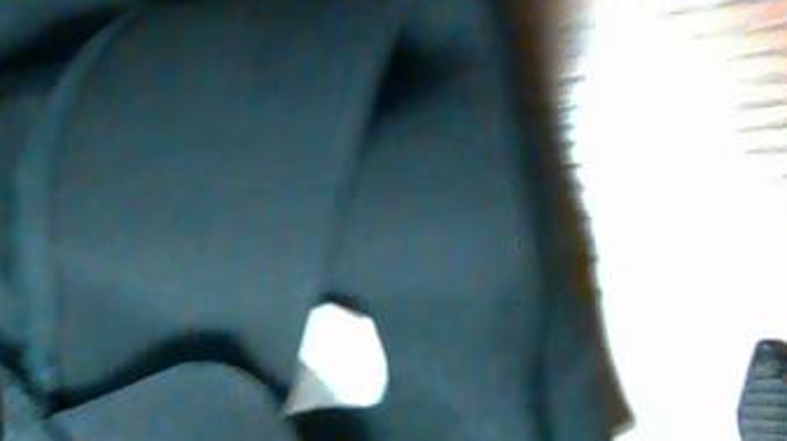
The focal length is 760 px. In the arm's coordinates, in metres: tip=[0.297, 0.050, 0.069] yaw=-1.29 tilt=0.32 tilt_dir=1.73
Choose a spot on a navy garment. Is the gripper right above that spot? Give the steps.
Navy garment: pixel (192, 141)
Spot straight below the gripper: (457, 206)
Error right in the picture ≈ -0.050 m
Error up in the picture ≈ 0.011 m
Picture right, in the arm's axes = (cos(yaw), sin(yaw)) = (cos(-1.29), sin(-1.29)) = (0.277, -0.961)
Picture up, in the arm's axes = (-sin(yaw), cos(yaw)) = (0.961, 0.277)
Move = error right · picture right + error up · picture up = -0.050 · (0.277, -0.961) + 0.011 · (0.961, 0.277) = (-0.003, 0.051) m
Target = tip + move = (0.297, 0.050) + (-0.003, 0.051) = (0.294, 0.101) m
Length of the move = √((-0.003)² + 0.051²) = 0.051 m
Lined up (within 0.02 m)? 0.051 ≥ 0.02, so no
